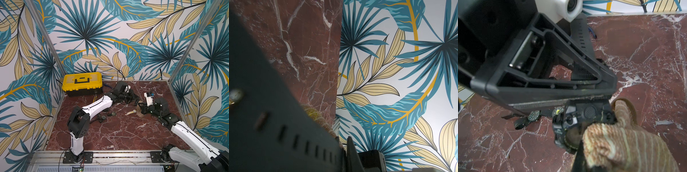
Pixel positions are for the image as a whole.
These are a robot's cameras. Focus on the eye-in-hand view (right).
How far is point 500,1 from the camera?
72mm

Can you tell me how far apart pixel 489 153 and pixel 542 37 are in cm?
46.7

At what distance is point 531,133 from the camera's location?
0.39m

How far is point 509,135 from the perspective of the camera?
0.43m

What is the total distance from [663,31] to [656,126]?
275mm

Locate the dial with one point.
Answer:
(567, 137)

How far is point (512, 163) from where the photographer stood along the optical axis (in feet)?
1.23

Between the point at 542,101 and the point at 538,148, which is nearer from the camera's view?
the point at 542,101

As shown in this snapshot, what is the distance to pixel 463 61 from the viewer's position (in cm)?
7.2

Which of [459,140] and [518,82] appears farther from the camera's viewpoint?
[459,140]

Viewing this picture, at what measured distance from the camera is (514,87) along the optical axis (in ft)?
0.27

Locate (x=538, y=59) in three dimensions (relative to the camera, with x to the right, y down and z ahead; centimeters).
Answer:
(-2.4, -1.8, 9.0)

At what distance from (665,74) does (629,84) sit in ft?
0.30

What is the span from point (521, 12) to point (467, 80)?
51 millimetres

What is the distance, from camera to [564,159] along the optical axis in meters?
0.31

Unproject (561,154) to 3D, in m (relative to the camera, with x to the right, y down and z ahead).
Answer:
(-0.024, 0.159, 0.320)

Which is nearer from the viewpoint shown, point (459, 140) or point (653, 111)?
point (653, 111)

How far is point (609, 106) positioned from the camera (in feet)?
0.29
